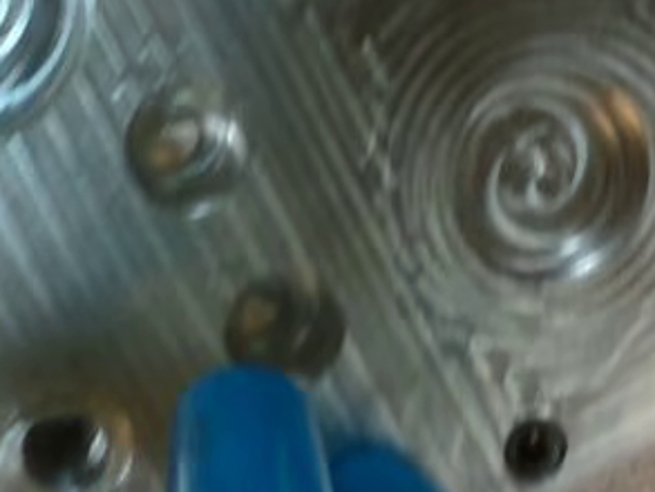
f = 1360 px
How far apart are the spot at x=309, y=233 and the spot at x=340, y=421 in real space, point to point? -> approximately 0.029 meters
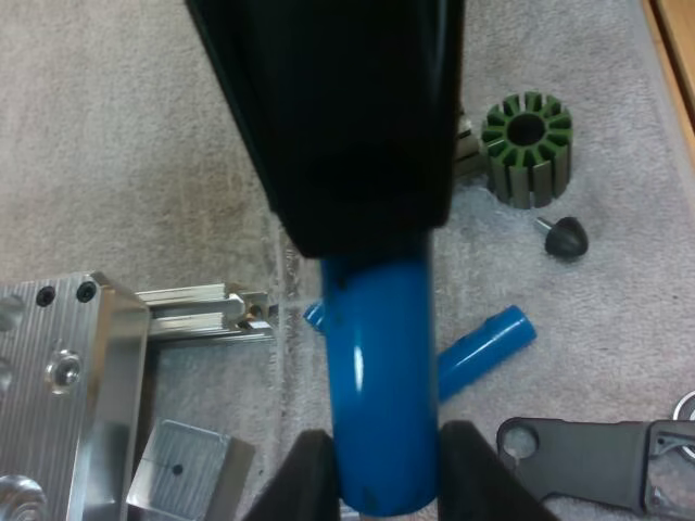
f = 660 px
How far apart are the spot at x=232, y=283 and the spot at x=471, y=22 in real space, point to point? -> approximately 0.200 meters
